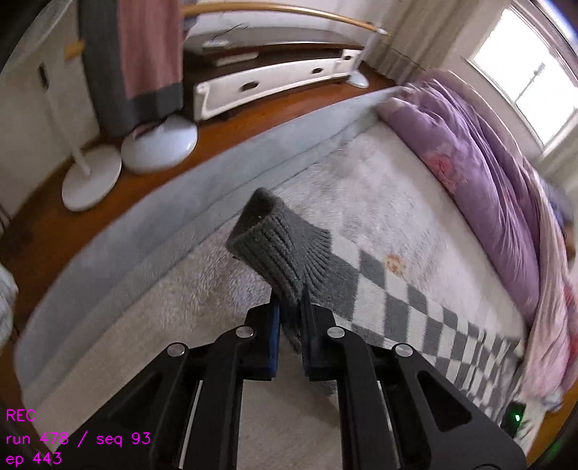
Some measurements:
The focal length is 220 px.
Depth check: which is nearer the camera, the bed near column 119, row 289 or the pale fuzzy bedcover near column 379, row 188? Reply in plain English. The bed is closest.
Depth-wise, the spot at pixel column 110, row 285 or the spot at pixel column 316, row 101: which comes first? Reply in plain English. The spot at pixel column 110, row 285 is closer to the camera.
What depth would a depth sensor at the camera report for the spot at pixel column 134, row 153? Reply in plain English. Depth: 72.4cm.
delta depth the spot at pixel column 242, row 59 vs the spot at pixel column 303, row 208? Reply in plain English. The spot at pixel column 242, row 59 sits 48.1cm further back.
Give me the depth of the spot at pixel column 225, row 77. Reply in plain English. About 71.5cm from the camera.
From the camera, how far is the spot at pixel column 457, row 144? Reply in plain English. Around 37.6cm.
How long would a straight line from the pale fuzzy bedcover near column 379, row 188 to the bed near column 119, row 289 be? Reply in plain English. Straight line: 37.5cm.
